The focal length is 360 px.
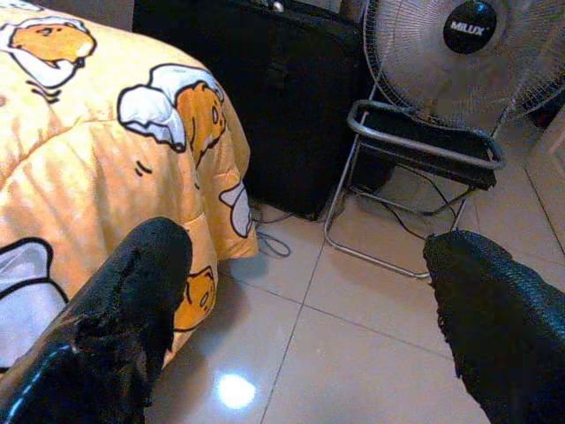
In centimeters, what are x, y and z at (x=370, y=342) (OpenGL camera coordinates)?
(22.6, -33.7, -89.5)

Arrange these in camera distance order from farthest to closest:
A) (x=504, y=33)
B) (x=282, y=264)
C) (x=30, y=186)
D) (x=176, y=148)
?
(x=282, y=264) → (x=504, y=33) → (x=176, y=148) → (x=30, y=186)

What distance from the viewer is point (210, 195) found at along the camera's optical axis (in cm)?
67.8

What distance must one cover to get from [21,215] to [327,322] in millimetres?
742

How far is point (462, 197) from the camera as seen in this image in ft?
3.291

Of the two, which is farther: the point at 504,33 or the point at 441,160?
the point at 441,160

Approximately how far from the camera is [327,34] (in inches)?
33.17

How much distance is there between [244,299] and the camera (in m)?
0.942

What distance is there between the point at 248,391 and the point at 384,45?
815 mm

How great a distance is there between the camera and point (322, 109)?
0.933 metres

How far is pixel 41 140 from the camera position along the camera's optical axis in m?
0.392

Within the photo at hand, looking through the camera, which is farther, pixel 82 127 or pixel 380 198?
pixel 380 198

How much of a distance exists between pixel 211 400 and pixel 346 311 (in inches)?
15.70

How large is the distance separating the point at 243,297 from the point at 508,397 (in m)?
0.911

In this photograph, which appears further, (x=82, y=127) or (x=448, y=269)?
(x=82, y=127)

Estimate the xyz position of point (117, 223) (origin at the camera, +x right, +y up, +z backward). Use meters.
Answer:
(-0.197, -0.020, -0.437)

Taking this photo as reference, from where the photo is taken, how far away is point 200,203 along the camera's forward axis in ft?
1.942

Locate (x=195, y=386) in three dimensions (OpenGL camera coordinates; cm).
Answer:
(-18.1, -38.5, -77.1)

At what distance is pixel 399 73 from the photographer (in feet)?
2.685

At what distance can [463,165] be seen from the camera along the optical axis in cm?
82.8

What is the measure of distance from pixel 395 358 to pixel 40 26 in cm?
96.9

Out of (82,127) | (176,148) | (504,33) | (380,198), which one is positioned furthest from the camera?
(380,198)

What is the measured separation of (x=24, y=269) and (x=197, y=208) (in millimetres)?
273
